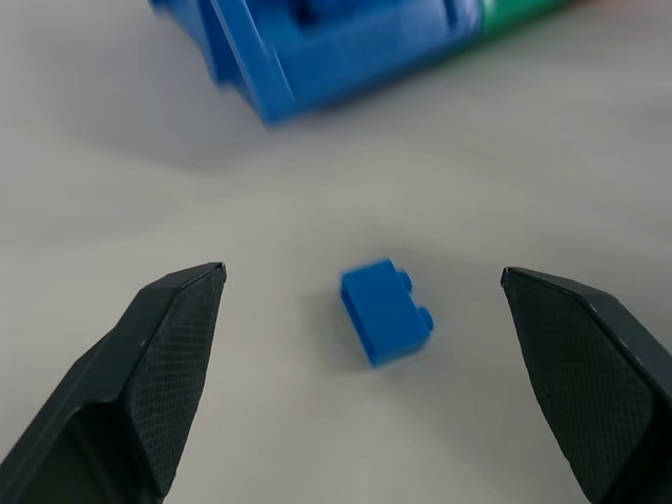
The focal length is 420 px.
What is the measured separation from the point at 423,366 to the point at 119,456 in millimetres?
97

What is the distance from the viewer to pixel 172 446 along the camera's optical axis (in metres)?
0.070

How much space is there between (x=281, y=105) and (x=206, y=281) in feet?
0.371

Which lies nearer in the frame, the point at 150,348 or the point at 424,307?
the point at 150,348

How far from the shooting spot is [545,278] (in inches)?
3.42

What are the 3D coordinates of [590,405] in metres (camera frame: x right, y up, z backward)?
(0.043, -0.026, -0.068)

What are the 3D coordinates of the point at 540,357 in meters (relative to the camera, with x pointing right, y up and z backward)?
(0.042, -0.022, -0.085)

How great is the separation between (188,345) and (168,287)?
0.012 meters

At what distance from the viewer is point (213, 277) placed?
0.303 ft

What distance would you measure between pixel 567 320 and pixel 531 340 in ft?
0.048

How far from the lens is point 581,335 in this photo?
0.071 metres

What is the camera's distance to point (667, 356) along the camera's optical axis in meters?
0.062

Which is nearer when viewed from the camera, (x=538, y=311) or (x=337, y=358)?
(x=538, y=311)

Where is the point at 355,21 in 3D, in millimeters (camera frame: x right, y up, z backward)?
(9, 102, -179)

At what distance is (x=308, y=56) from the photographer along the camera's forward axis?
6.81 inches

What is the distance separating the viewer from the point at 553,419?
78 millimetres

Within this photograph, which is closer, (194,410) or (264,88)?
(194,410)

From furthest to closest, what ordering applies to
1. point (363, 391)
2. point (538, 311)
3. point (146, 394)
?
1. point (363, 391)
2. point (538, 311)
3. point (146, 394)

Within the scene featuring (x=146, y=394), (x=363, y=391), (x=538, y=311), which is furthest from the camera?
(x=363, y=391)

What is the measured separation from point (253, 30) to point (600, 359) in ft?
0.547

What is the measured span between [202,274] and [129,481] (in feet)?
0.126

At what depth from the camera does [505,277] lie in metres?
0.101

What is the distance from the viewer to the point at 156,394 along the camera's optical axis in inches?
2.52
